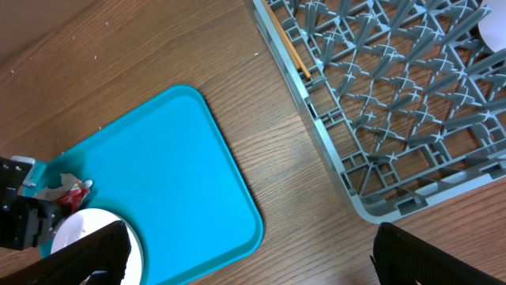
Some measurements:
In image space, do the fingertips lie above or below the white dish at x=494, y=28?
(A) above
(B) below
(B)
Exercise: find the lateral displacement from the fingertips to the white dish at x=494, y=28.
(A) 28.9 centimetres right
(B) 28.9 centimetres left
(A)
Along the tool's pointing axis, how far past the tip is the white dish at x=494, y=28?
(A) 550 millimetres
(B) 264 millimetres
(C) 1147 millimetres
(B)
